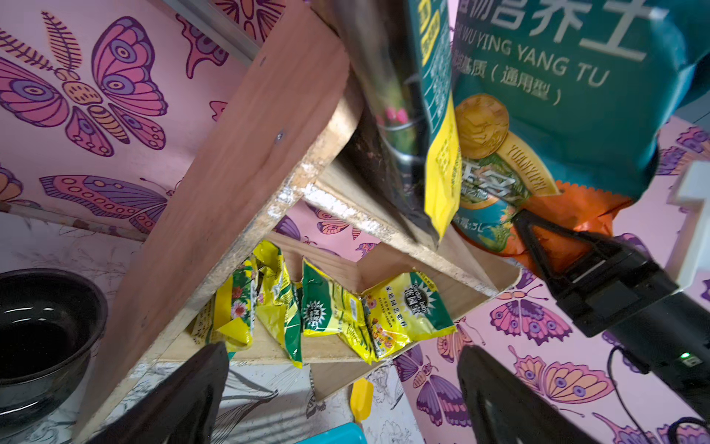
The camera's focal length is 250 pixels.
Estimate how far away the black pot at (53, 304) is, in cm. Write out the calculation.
Real size ≈ 12.9 cm
Opposite edges: (53, 269), (53, 410)
Apparent size = 410 - 269 = 141 px
Distance = focal length × real size / apparent size = 250 × 12.9 / 141 = 22.9 cm
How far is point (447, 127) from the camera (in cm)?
15.9
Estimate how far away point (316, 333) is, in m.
0.341
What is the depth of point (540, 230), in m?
0.230
